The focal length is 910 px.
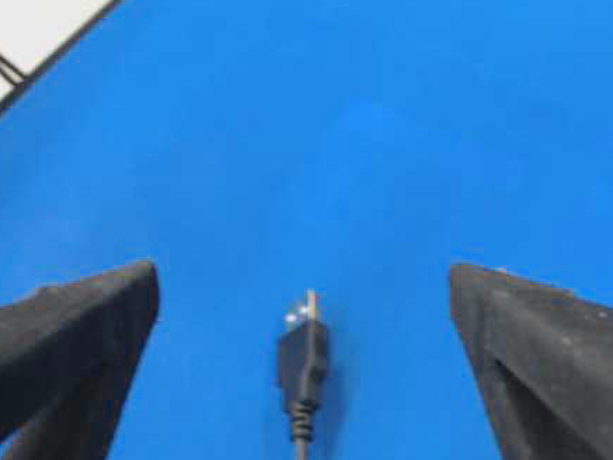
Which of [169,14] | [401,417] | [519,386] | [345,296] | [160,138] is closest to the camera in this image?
[519,386]

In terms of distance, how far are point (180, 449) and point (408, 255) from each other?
0.341 feet

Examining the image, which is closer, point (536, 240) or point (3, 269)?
point (3, 269)

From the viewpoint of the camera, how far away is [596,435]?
102mm

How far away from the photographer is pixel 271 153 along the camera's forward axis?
335 millimetres

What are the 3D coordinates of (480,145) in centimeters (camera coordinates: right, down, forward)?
(6.7, -3.3, 35.2)

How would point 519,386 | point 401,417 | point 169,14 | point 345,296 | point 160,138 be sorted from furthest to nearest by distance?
point 169,14, point 160,138, point 345,296, point 401,417, point 519,386

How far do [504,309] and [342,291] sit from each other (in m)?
0.17

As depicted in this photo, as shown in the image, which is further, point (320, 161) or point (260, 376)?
point (320, 161)

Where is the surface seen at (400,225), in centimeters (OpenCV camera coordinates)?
(3.3, -0.2, 31.9)

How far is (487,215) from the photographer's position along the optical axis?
1.074 ft

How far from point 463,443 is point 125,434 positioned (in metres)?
0.10

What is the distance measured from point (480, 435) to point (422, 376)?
0.03 m

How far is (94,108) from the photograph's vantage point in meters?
0.34

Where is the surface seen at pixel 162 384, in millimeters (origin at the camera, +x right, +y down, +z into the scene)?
(-42, 45, 267)

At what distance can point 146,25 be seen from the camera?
37.4 centimetres

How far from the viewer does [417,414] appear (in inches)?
10.62

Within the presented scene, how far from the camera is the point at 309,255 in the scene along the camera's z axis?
30.5 cm

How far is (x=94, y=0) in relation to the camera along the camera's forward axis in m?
0.39

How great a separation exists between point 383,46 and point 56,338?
29.1 centimetres

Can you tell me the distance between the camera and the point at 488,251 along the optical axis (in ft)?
1.04

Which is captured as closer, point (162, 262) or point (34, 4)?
point (162, 262)

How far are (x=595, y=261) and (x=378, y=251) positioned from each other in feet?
0.26
